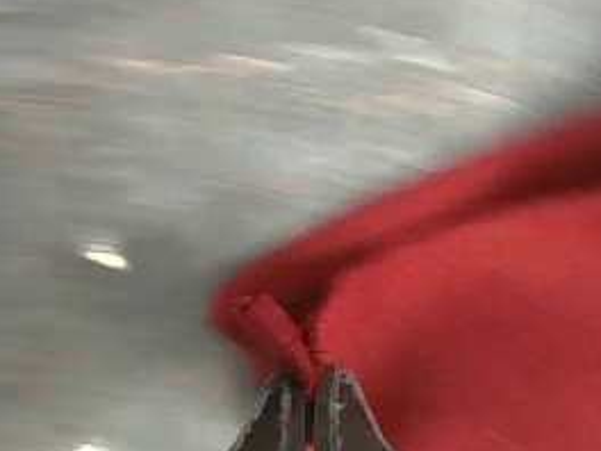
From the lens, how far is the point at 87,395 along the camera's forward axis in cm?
15.2

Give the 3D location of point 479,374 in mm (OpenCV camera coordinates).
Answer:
(39, 32, 191)

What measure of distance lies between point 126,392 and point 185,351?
0.01 metres

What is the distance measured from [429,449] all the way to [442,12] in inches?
3.52

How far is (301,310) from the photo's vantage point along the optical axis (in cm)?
17.0

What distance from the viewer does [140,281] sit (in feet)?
0.50

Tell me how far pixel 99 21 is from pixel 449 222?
81 millimetres

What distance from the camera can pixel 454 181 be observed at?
0.598 ft

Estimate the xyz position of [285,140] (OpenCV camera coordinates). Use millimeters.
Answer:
(-3, -15, 163)

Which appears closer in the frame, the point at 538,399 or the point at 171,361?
the point at 171,361

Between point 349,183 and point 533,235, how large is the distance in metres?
0.05

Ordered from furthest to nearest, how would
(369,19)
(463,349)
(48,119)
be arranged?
(463,349)
(369,19)
(48,119)

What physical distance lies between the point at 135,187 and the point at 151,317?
23mm

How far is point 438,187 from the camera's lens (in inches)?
7.11

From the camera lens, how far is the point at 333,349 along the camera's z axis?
171 millimetres

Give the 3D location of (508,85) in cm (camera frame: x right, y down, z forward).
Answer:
(4.3, -2.9, 18.7)

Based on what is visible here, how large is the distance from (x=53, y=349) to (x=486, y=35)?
0.341ft

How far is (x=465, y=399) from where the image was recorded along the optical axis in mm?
190

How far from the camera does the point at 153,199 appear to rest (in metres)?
0.15

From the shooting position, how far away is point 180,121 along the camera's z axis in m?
0.15

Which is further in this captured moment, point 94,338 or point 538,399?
point 538,399

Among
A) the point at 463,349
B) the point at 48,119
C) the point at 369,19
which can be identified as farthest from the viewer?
the point at 463,349
